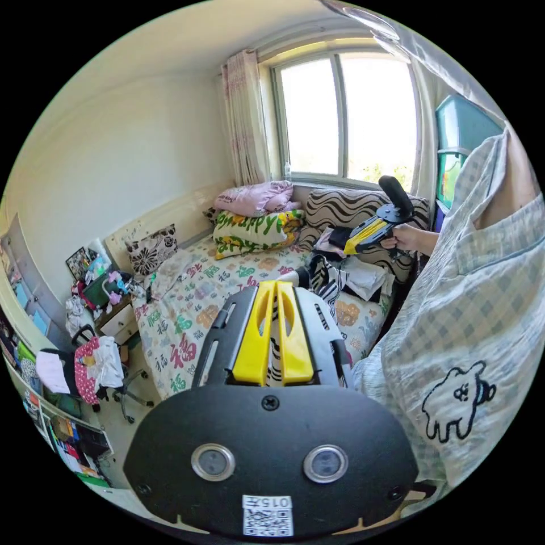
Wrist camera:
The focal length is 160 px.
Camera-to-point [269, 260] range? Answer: 1.60 m
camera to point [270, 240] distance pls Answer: 1.57 m
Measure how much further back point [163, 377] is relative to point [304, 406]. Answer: 0.78 m
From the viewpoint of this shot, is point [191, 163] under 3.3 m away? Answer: Yes
